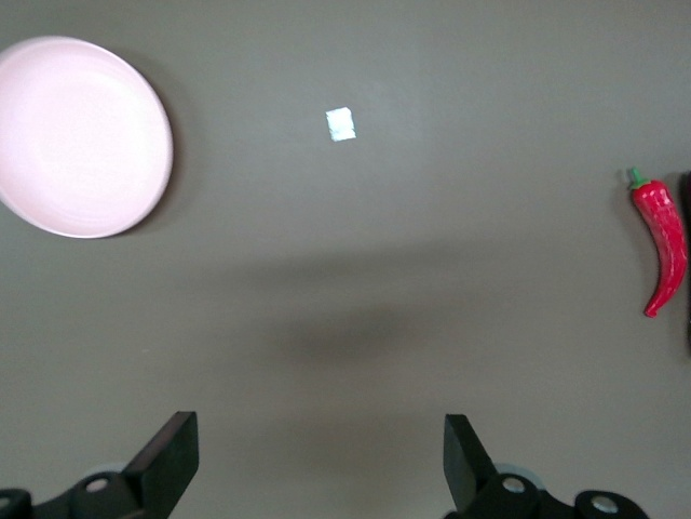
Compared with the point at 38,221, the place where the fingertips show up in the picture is lower.
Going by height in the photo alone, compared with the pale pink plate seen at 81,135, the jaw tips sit lower.
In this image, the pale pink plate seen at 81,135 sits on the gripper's left.
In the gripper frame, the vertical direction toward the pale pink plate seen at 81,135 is up.
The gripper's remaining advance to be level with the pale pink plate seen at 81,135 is 29.8 cm.
